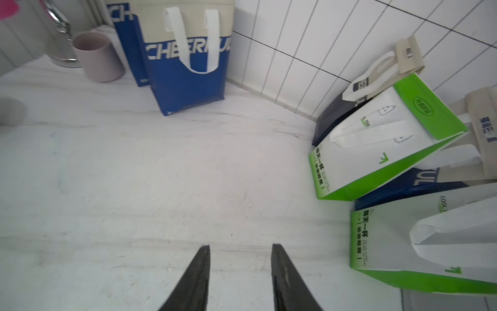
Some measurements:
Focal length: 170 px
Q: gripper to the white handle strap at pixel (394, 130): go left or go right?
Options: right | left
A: right
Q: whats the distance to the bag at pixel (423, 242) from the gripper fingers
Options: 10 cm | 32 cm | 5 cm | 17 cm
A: 32 cm
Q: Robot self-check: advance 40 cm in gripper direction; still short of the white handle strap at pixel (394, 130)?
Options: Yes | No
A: No
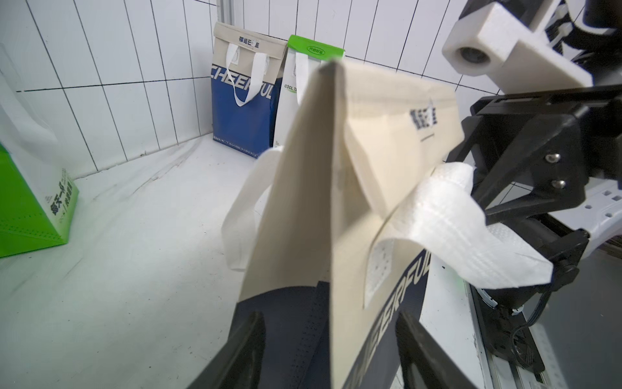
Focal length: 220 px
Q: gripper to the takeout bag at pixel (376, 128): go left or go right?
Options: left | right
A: right
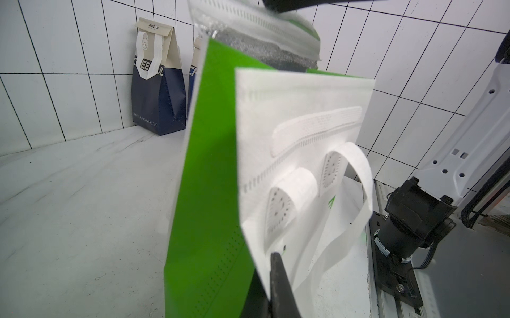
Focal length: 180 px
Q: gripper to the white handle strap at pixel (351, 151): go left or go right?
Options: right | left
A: right
